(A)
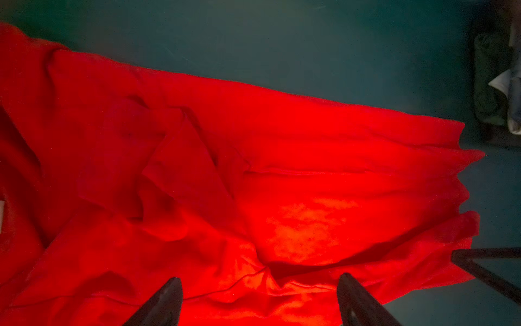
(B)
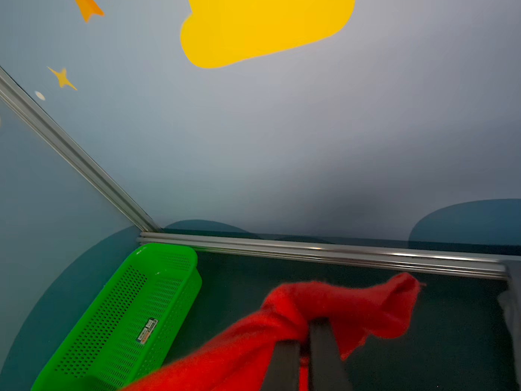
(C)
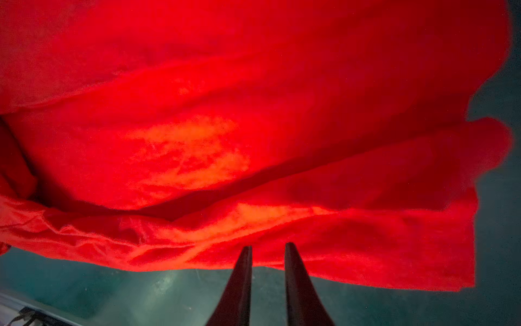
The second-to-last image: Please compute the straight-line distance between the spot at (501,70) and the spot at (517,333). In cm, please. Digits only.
35.5
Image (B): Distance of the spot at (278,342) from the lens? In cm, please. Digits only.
7.5
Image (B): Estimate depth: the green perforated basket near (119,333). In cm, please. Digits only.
75.4
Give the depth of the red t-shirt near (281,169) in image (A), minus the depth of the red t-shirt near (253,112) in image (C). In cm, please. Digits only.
10.2
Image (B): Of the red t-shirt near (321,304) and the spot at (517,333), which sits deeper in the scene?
spot at (517,333)
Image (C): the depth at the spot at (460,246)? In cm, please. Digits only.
10.0
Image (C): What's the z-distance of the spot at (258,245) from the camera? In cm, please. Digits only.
14.1
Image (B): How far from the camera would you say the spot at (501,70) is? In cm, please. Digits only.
22.7
